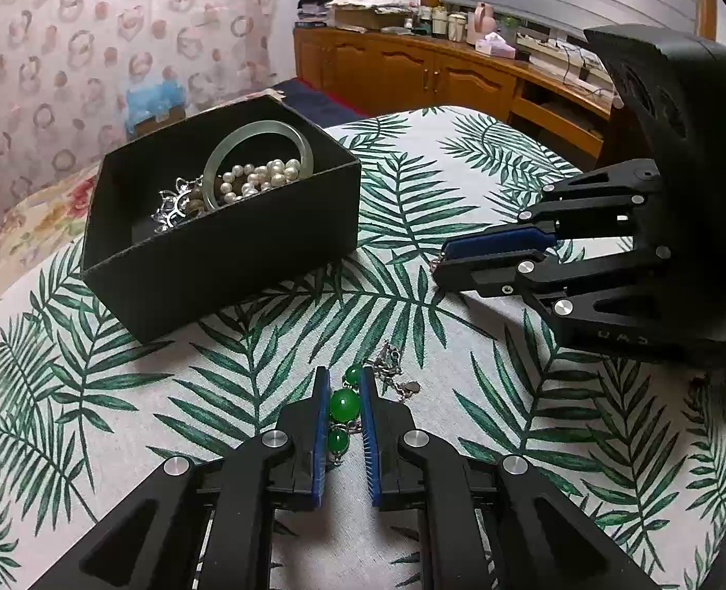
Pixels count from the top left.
how far away is the leaf-print tablecloth at (449, 161) from the camera in this shot
Give it in centimetres. No need to be exact. Reply in plain English. Around 25 centimeters.
Along the viewing direction, how far away is the point at (334, 193)? Give it in centimetres. No need to be exact. Reply in plain English. The point at (334, 193) sits about 14 centimeters away.
Can you tell if the point at (203, 68) is closer to the camera than the wooden cabinet at (423, 73)? (yes/no) no
Which has the lower depth value, the open black box at (221, 255) or the point at (305, 60)? Reply in plain English. The open black box at (221, 255) is nearer the lens.
How far apart, point to point, are the leaf-print tablecloth at (449, 161) and the open black box at (221, 255)? Give it in centimetres. No need to be exact. Reply in plain English. Estimated: 20 centimeters.
need distance the point at (373, 58) to the wooden cabinet at (423, 73)
Give it in centimetres. No need to be exact. Reply in plain English. About 33 centimeters, straight-line.
